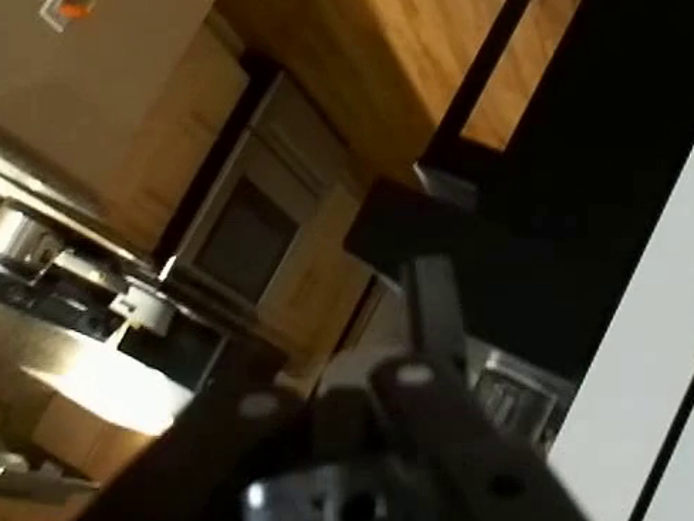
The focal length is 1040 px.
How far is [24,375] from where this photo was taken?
13.124ft

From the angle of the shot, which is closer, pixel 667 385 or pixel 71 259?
pixel 667 385

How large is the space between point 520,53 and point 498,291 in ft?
3.729

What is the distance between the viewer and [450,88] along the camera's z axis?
2913 millimetres

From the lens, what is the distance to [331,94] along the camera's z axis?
3545mm

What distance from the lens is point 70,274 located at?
12.430 feet

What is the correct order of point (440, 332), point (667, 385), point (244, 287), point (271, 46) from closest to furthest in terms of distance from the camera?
point (440, 332)
point (667, 385)
point (271, 46)
point (244, 287)

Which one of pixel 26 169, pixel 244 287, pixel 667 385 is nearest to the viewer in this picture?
pixel 667 385

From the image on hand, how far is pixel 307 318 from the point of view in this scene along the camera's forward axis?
4.507 meters

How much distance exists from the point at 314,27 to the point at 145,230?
0.891 m

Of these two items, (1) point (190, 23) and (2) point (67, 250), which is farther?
(2) point (67, 250)

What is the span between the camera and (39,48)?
193.3 cm

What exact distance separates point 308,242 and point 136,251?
3.213 feet

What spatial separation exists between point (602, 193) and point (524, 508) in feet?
4.676

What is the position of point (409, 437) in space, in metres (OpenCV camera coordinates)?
(0.007, 0.019, 0.112)

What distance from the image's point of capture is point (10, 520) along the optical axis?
3931mm

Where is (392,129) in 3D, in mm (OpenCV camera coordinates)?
(158, -452, 3579)

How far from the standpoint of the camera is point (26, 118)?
1977mm

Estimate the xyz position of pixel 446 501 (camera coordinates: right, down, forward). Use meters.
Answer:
(0.009, 0.022, 0.096)

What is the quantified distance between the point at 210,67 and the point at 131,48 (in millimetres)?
1191

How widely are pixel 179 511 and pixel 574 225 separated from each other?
1.409 meters

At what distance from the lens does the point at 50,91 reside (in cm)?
200.7
